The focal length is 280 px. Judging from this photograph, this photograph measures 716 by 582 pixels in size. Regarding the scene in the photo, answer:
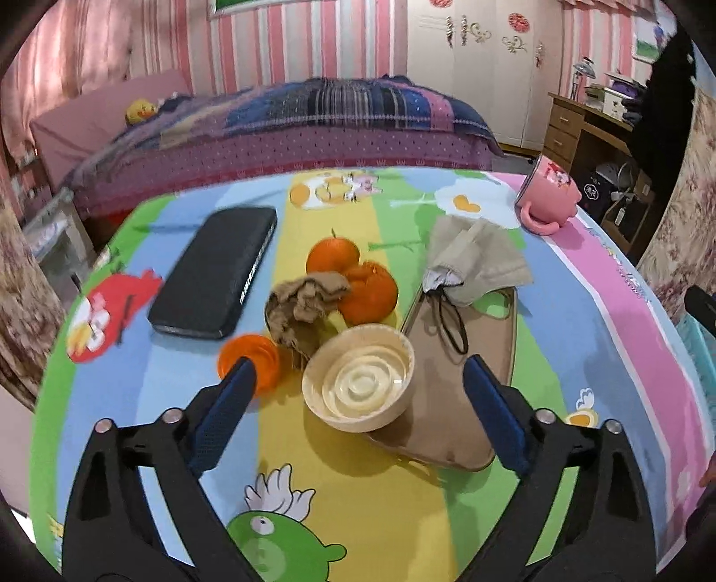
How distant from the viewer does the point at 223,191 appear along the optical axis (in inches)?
12.91

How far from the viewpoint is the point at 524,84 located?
5.472 ft

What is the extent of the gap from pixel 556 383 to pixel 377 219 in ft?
0.71

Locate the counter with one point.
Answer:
(317,494)

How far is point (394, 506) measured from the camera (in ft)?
0.34

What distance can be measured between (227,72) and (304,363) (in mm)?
3148

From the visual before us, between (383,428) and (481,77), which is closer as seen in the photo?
(383,428)

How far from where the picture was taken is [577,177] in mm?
1394

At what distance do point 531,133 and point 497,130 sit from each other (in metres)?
0.41

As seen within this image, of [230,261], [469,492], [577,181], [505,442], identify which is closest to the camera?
[505,442]

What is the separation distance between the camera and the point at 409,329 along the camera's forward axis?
178 millimetres

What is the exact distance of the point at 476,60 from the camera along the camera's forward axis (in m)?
1.58

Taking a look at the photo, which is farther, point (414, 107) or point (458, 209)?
point (414, 107)

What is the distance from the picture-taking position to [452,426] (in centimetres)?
13.1

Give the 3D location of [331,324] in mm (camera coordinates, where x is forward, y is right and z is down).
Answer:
(185, -17, 27)

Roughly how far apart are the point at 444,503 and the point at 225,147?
1.11 metres

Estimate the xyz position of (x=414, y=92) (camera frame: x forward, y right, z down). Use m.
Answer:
(0.908, 0.229, -0.783)

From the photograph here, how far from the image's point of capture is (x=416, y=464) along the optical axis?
0.393 feet
